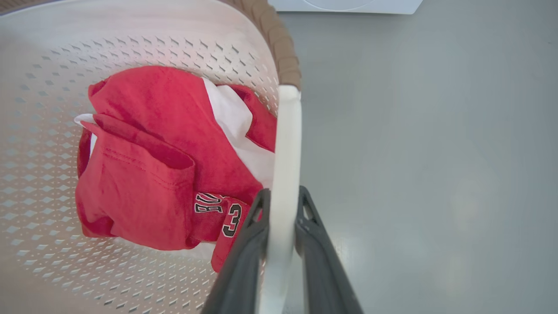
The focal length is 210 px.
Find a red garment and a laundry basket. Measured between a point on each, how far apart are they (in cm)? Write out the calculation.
Red garment: at (167, 189), depth ≈ 17.7 cm
Laundry basket: at (72, 40), depth ≈ 16.3 cm
Gap across the image ≈ 14.3 cm
Depth gap = 17.7 - 16.3 = 1.4 cm
Straight-line distance = √(gap across the image² + depth gap²) = √(14.3² + 1.4²) = 14.4 cm
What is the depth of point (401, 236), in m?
0.218
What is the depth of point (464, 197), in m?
0.203
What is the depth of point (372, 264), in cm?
22.3
